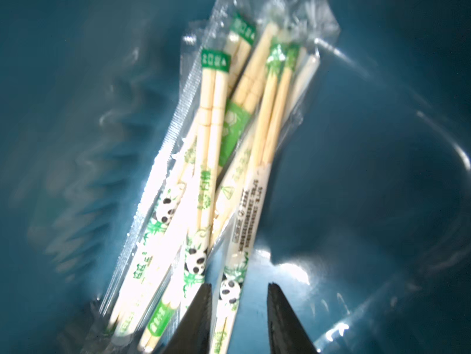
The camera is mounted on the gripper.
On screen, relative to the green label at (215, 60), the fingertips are lower.
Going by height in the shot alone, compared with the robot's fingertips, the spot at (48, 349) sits lower.
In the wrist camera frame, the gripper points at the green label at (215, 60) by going up.
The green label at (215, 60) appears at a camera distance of 0.074 m.
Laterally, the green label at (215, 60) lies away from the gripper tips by 0.009 m left.
